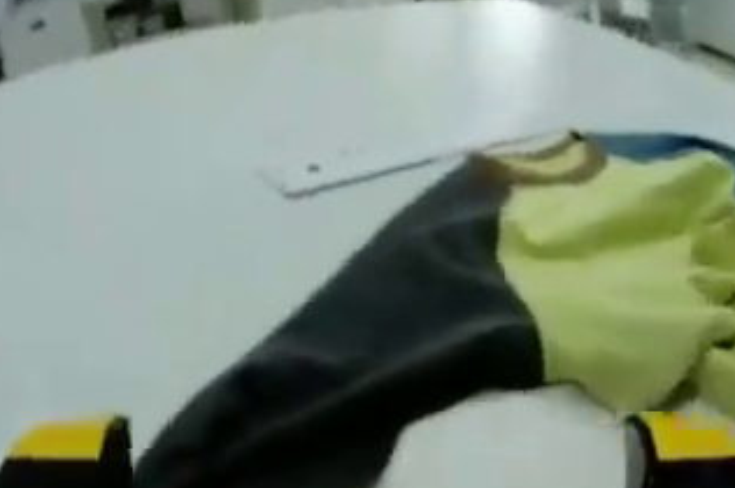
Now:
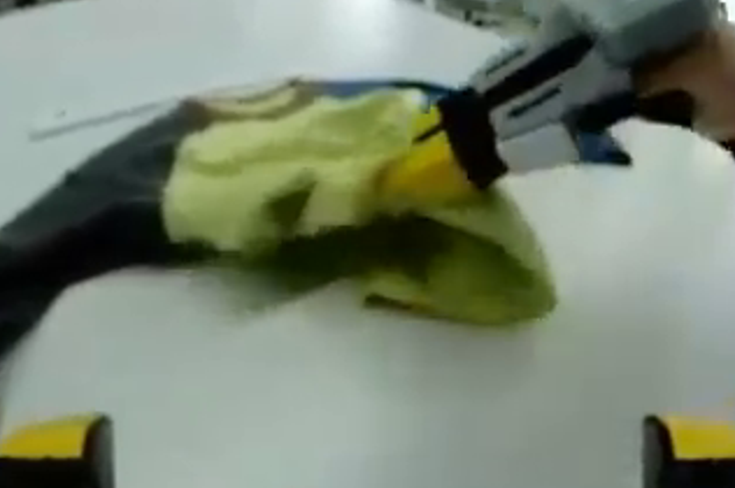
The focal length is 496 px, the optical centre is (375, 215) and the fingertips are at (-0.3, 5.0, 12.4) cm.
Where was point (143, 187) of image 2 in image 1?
[473, 277]
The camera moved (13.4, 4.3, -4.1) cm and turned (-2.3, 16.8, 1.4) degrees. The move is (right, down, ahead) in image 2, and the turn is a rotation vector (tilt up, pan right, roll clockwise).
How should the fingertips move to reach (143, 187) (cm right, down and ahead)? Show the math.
Same point in image 1: (473, 277)
Lens distortion: too large to triangulate
Depth by eye ~ 31.3 cm
Right of the camera ~ -15.9 cm
Down from the camera ~ -2.0 cm
From the fingertips = (right, down, depth) - fingertips = (-15.9, -2.0, 31.3) - (-0.3, 5.0, 12.4) = (-15.6, -7.0, 18.9) cm
Between the fingers? no
